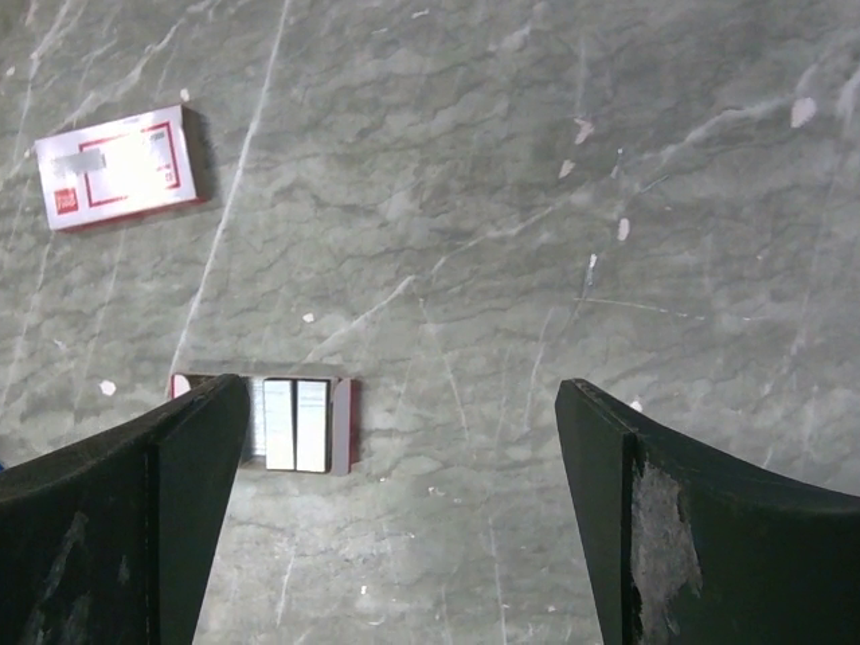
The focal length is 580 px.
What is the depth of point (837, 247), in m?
0.210
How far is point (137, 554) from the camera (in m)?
0.093
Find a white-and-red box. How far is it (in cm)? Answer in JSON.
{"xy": [117, 174], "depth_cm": 23.9}
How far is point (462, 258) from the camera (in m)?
0.230
